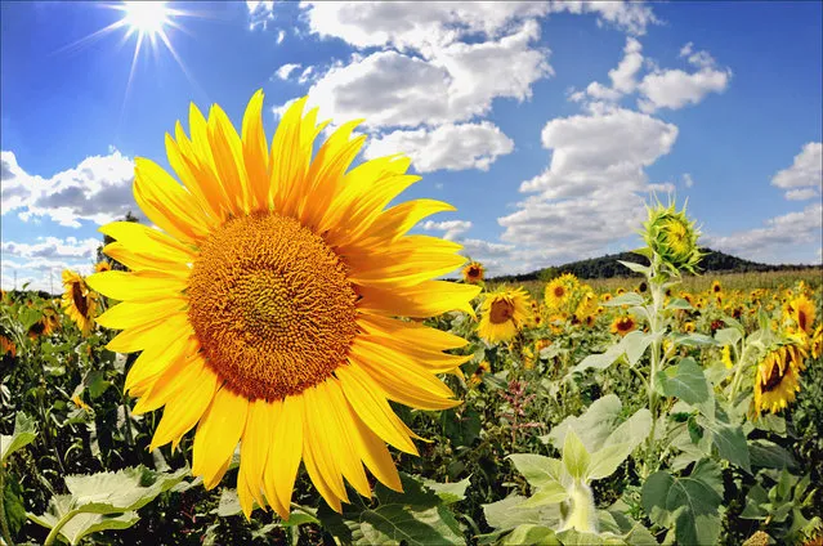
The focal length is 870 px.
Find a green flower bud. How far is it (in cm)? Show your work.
Position in the image: (672, 237)
Edge pixels: (653, 207), (694, 272)
Size in pixels = sqrt((694 - 653)^2 + (272 - 207)^2) = 77 px
True size: about 8.0 cm
Depth = focal length * true size / size in pixels = 870 * 8.0 / 77 = 90.4 cm
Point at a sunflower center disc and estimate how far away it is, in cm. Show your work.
Position in the image: (271, 305)
Edge pixels: (242, 218), (299, 392)
Size in pixels = sqrt((299 - 242)^2 + (392 - 218)^2) = 183 px
True size: about 12.3 cm
Depth = focal length * true size / size in pixels = 870 * 12.3 / 183 = 58.5 cm
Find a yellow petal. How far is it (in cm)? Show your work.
Position in the image: (419, 299)
Edge pixels: (358, 303), (479, 292)
Size in pixels = sqrt((479 - 358)^2 + (303 - 292)^2) = 121 px
True size: about 8.0 cm
Depth = focal length * true size / size in pixels = 870 * 8.0 / 121 = 57.5 cm
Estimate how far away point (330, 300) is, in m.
0.58
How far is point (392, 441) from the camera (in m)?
0.56
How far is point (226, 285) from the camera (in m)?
0.58
